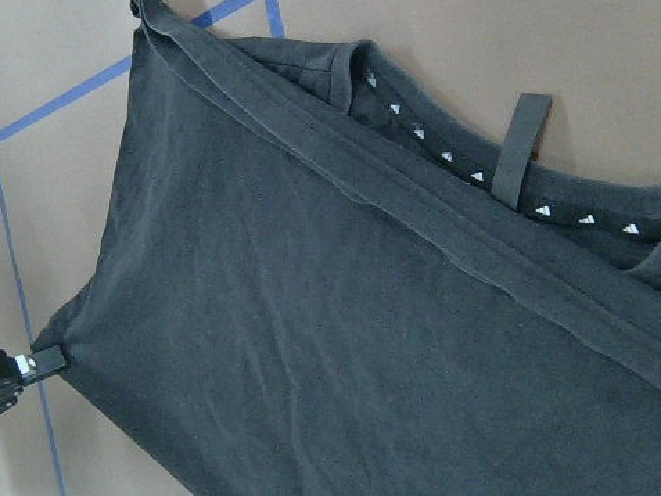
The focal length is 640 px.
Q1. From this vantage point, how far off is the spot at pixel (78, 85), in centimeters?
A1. 52.7 cm.

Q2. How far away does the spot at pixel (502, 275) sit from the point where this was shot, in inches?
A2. 12.3 in.

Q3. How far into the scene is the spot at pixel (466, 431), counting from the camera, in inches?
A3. 13.4 in.

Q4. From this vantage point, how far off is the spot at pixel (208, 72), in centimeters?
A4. 41.4 cm.

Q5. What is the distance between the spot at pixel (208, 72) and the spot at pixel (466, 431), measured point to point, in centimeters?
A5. 26.9 cm.

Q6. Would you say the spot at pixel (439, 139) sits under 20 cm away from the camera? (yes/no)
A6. No.

